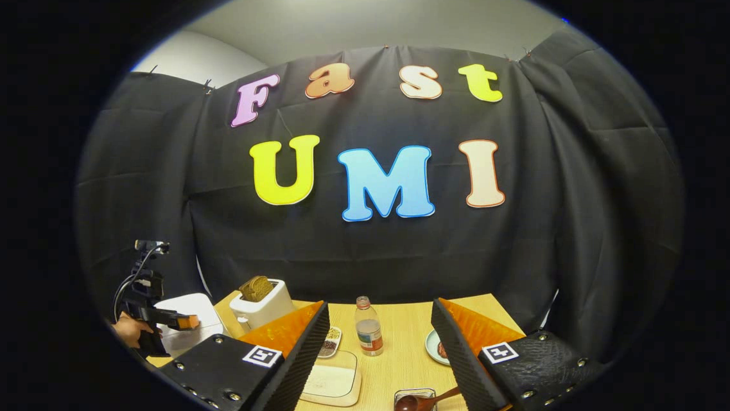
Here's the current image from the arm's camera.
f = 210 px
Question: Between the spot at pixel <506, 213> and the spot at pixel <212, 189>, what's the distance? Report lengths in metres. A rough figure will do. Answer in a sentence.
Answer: In the real scene, the spot at pixel <506, 213> and the spot at pixel <212, 189> are separated by 1.30 metres, point to point.

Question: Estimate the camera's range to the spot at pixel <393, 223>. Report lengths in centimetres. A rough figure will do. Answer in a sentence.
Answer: The spot at pixel <393, 223> lies at roughly 74 centimetres from the camera.

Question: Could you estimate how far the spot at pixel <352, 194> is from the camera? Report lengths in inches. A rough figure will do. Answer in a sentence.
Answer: The spot at pixel <352, 194> appears at a camera distance of 29 inches.

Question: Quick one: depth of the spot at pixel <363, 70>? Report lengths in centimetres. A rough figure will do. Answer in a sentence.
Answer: The estimated depth of the spot at pixel <363, 70> from the camera is 79 centimetres.

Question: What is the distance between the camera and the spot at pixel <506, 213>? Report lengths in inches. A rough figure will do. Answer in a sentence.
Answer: The spot at pixel <506, 213> has a depth from the camera of 27 inches.

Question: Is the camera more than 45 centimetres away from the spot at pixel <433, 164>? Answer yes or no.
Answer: yes

